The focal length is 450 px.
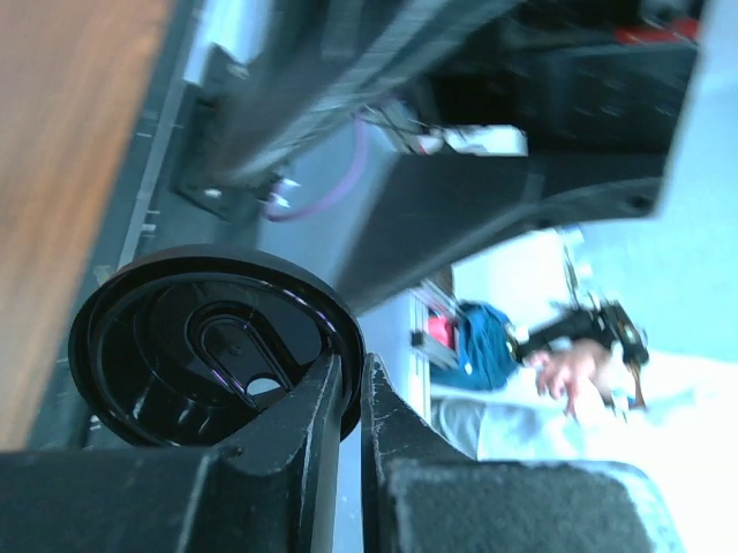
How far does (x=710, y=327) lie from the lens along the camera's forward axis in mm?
1564

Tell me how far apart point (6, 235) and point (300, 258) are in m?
0.307

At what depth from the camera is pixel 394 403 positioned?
9.5 centimetres

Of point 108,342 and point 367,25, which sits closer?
point 367,25

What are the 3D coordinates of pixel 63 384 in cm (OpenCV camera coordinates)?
(-21.1, 7.0, 30.0)

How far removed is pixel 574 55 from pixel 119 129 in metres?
0.373

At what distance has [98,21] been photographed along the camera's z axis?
0.378 m

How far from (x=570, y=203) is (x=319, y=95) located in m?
0.101

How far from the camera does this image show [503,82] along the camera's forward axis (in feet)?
0.493

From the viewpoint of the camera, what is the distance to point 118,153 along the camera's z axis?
371 mm

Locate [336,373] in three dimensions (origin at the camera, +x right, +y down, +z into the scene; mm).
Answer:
(-10, 24, 117)

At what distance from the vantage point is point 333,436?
0.080m

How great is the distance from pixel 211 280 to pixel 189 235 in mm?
318

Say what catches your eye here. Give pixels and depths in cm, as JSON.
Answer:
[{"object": "black lid", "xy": [196, 346], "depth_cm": 15.3}]

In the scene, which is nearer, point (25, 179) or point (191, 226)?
point (25, 179)

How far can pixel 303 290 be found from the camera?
0.132m

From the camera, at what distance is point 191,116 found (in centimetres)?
44.7

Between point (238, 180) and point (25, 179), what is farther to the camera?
point (25, 179)
